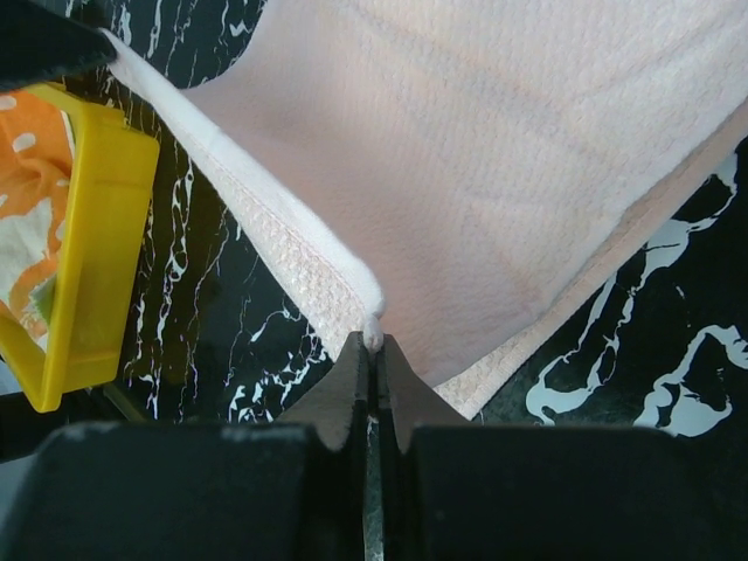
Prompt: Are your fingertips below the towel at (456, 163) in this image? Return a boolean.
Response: true

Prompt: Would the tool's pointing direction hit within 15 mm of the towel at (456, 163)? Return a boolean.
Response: false

